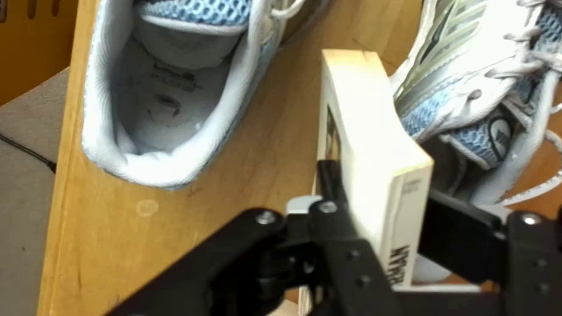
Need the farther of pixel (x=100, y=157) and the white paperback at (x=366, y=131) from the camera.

Pixel (x=100, y=157), I'd say.

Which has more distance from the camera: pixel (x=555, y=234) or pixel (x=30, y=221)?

The more distant is pixel (x=30, y=221).

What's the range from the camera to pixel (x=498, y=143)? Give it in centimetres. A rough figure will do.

Pixel (x=498, y=143) sits about 20 centimeters away.

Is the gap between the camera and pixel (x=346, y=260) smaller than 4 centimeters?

No

